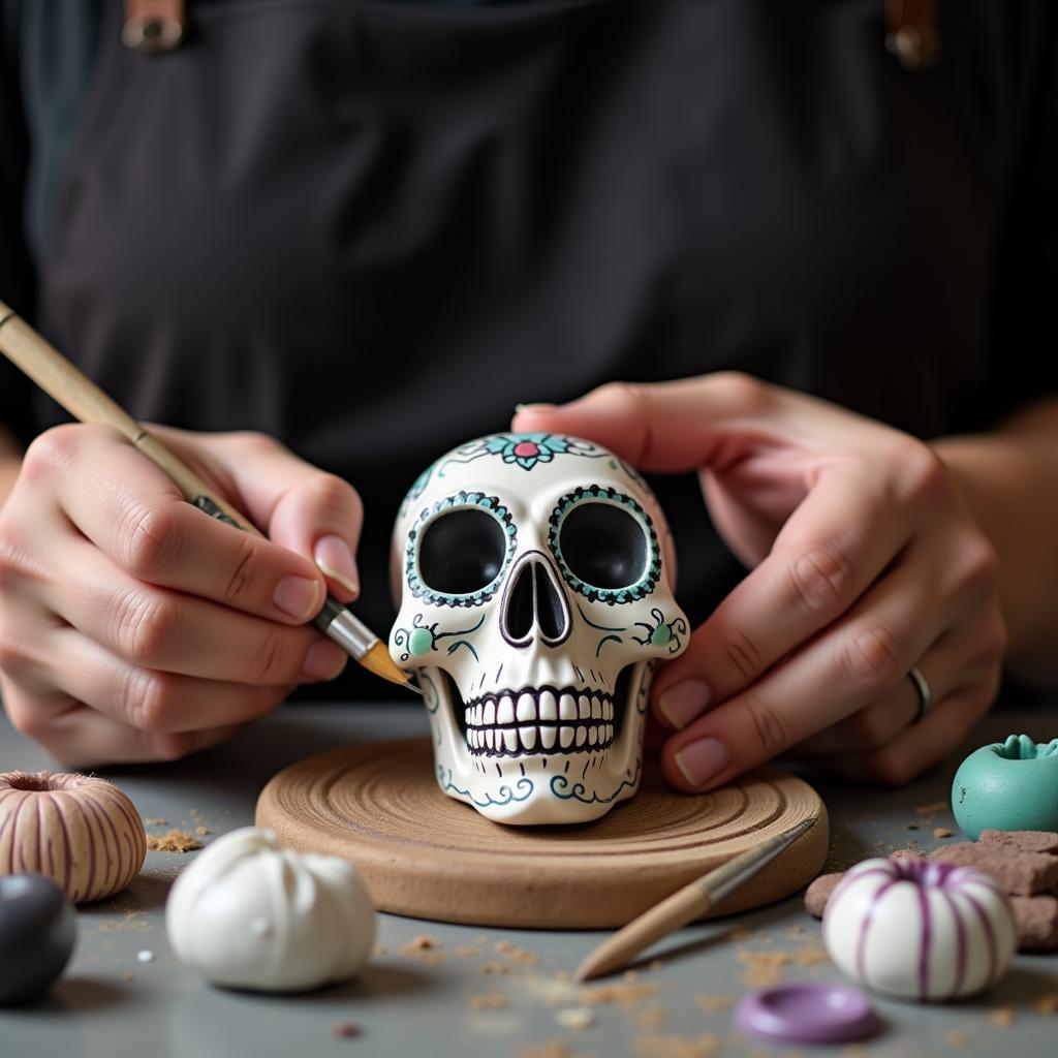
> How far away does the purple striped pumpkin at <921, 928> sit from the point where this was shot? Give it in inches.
approximately 18.9 inches
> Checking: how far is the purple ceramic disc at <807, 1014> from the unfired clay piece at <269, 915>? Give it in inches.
approximately 4.8 inches
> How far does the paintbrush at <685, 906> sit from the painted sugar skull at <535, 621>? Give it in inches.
approximately 4.3 inches
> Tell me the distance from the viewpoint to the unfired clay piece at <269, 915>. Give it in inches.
approximately 19.0 inches
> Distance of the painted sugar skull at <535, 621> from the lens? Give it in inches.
approximately 23.4 inches
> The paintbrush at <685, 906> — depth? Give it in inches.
approximately 20.2 inches
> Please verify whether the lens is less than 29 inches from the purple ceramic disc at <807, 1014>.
yes
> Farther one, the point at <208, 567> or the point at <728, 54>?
the point at <728, 54>
